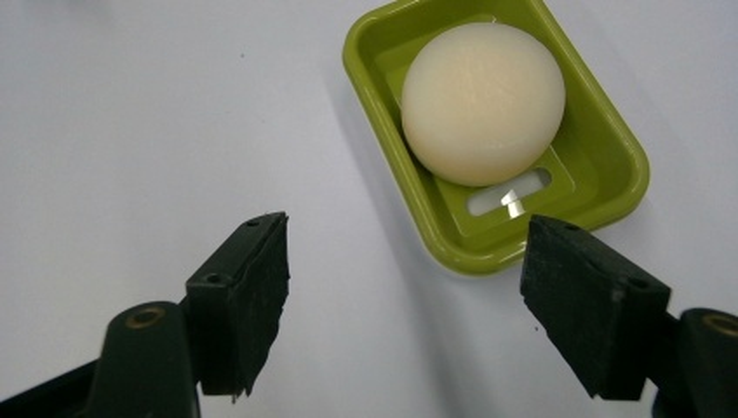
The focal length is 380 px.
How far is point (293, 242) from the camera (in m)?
0.187
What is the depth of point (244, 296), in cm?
7.0
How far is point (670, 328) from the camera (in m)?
0.064
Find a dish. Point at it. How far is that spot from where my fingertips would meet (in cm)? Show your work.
Where the fingertips would meet: pixel (398, 230), depth ≈ 11.2 cm
Dish: pixel (610, 164), depth ≈ 15.6 cm
Ahead = object depth − fingertip depth = 15.6 − 11.2 = 4.4 cm
Right of the fingertips ≈ 9.2 cm
Down from the fingertips ≈ -2.5 cm
Total distance = √(ahead² + right² + down²) = √(4.4² + 9.2² + (-2.5)²) = 10.5 cm
